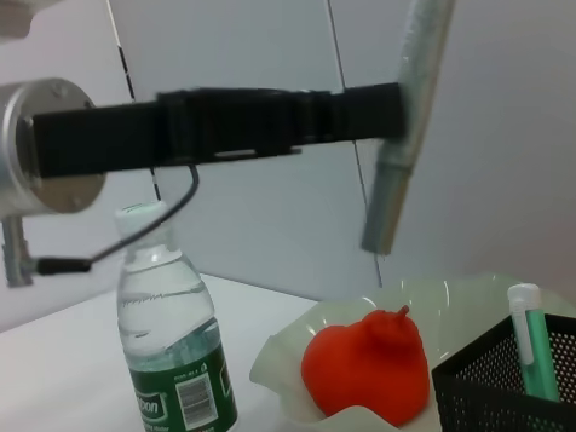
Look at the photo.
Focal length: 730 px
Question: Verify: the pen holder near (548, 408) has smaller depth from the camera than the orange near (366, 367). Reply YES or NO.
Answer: YES

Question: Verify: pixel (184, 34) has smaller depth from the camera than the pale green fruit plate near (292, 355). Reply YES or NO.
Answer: NO

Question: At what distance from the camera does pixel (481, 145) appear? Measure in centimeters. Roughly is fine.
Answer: 53

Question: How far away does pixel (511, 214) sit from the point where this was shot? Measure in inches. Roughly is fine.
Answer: 21

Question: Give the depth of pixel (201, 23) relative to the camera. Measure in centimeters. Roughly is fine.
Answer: 77

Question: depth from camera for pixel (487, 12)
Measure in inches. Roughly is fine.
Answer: 19

